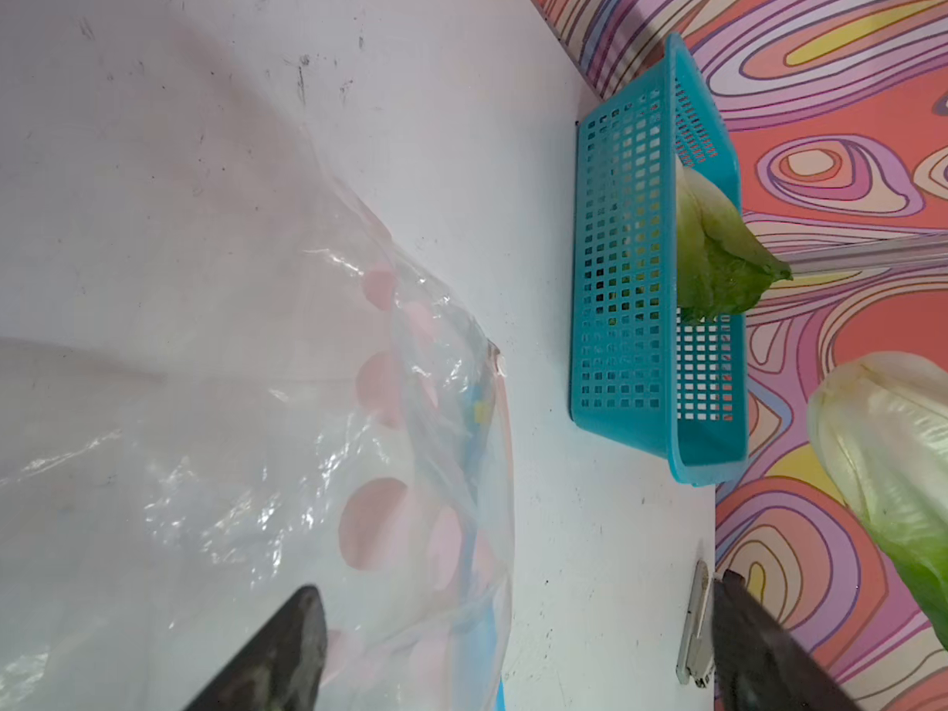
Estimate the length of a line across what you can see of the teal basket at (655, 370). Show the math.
True span ≈ 30.2 cm
Edge pixels: (647, 72), (660, 454)
Apparent span = √((660 − 647)² + (454 − 72)²) = 382 px
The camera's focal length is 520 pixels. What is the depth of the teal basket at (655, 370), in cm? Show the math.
Distance = focal length × true span / apparent span = 520 × 30.2 / 382 = 41.1 cm
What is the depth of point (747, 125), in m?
0.638
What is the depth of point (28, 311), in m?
0.166
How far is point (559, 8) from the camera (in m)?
0.502
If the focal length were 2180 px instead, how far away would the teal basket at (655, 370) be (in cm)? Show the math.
Distance = focal length × true span / apparent span = 2180 × 30.2 / 382 = 172.3 cm
